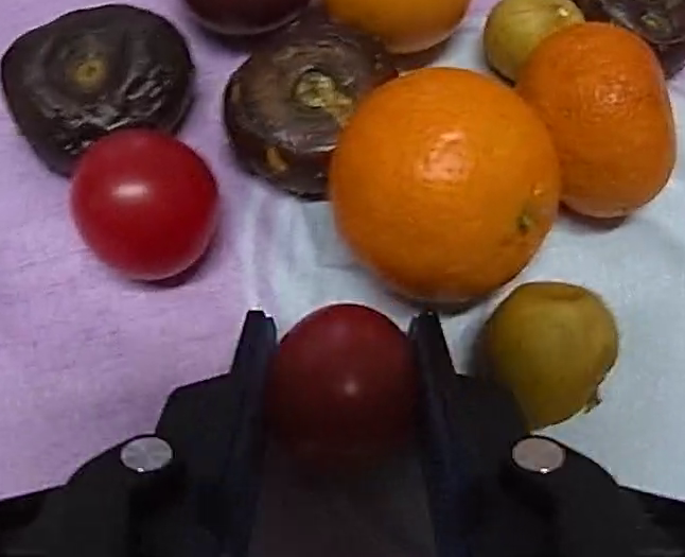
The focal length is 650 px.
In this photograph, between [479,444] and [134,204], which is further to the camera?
[134,204]

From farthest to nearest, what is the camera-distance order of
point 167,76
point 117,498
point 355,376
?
point 167,76, point 355,376, point 117,498

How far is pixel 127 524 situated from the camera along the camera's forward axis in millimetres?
70

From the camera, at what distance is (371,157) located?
4.44 inches

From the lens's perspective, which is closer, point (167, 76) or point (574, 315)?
point (574, 315)

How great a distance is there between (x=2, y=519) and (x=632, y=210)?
0.136 metres

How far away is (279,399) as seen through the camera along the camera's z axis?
0.112 meters

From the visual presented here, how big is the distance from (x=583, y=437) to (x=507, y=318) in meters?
0.033

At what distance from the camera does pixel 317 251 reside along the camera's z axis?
0.467ft

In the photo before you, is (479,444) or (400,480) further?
(400,480)

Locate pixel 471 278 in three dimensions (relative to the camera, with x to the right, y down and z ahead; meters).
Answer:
(0.023, 0.000, 0.116)

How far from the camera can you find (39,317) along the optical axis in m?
0.131

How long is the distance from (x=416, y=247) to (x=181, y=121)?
7.4 centimetres

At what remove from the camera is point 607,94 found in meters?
0.123

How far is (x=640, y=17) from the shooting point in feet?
0.509

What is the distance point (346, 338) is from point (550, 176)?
4.8 centimetres

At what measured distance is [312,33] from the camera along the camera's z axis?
14.1 centimetres

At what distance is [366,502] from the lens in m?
0.120

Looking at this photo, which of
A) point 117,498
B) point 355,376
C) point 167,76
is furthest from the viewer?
point 167,76

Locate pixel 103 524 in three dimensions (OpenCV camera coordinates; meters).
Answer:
(-0.028, 0.030, 0.069)

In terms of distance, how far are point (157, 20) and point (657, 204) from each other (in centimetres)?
13.4

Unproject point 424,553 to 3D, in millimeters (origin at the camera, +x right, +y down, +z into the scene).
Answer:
(15, 53, 117)
